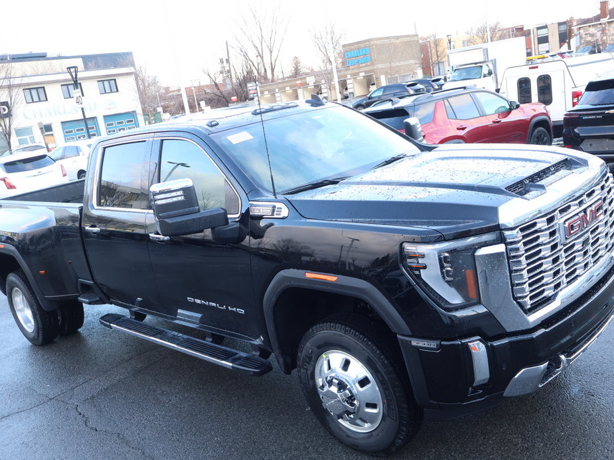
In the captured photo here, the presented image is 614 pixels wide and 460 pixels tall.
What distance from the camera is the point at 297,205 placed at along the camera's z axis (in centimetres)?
360

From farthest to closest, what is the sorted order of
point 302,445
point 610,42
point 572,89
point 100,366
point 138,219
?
point 610,42, point 572,89, point 100,366, point 138,219, point 302,445

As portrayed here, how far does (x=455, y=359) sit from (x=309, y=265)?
926mm

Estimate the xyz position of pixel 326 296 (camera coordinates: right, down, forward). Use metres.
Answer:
(0.12, 0.40, 3.74)

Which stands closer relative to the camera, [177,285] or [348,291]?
[348,291]

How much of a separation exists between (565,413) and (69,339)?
4.89 m

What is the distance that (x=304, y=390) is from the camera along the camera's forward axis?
3713 millimetres

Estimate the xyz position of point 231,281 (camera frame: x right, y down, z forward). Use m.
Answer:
(-0.48, 0.33, 4.00)

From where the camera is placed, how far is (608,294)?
3.52m

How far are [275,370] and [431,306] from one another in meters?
2.31

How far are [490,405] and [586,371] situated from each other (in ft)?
4.73

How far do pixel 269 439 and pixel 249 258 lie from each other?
116cm

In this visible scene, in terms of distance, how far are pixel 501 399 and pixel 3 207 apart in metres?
5.28

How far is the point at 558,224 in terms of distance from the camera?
3.13m

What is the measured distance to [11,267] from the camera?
6.65 metres

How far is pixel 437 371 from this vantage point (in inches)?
119

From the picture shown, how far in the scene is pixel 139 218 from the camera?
15.2ft

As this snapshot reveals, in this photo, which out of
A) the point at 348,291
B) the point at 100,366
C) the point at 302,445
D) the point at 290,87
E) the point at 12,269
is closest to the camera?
the point at 348,291

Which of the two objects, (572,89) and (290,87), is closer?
(572,89)

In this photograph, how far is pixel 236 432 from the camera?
4109 mm

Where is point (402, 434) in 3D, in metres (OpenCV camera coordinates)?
(0.50, 1.08, 3.31)

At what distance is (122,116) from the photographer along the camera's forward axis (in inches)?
2153

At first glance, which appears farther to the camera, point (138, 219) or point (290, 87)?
point (290, 87)
